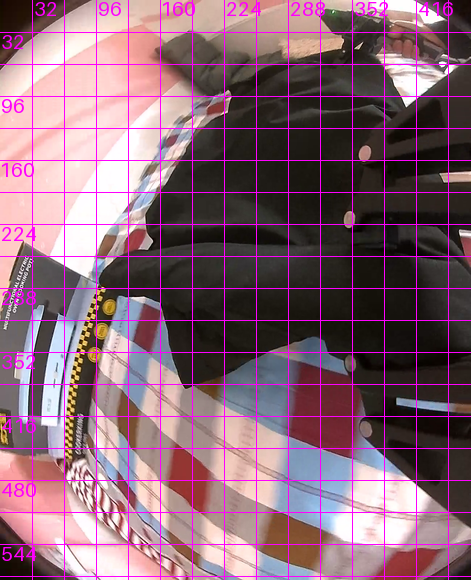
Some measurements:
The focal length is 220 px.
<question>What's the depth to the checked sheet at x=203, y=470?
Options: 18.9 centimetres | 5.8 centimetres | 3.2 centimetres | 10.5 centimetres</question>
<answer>18.9 centimetres</answer>
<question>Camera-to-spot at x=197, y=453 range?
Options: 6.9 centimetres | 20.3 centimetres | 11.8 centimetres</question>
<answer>20.3 centimetres</answer>
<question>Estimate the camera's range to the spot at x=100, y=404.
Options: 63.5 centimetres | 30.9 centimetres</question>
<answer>30.9 centimetres</answer>
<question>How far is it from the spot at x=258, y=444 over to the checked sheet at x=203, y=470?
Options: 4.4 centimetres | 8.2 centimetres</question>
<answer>8.2 centimetres</answer>
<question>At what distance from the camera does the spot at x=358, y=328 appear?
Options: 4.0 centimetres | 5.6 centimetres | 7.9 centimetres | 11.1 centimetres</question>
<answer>7.9 centimetres</answer>
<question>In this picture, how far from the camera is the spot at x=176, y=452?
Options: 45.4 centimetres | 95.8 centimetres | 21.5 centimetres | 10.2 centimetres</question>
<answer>21.5 centimetres</answer>
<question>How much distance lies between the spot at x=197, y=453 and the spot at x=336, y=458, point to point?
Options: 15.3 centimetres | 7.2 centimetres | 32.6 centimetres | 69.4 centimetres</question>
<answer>15.3 centimetres</answer>
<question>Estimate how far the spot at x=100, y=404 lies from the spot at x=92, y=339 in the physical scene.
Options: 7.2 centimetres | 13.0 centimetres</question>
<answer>13.0 centimetres</answer>
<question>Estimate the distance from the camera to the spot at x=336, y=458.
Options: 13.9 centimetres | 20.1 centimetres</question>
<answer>13.9 centimetres</answer>
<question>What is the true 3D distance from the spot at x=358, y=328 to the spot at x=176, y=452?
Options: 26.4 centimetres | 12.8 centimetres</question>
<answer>26.4 centimetres</answer>
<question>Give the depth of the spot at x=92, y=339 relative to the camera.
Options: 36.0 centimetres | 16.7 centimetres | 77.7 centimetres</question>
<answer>36.0 centimetres</answer>
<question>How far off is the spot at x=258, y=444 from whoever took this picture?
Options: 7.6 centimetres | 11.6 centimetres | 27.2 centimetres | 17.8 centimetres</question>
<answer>17.8 centimetres</answer>
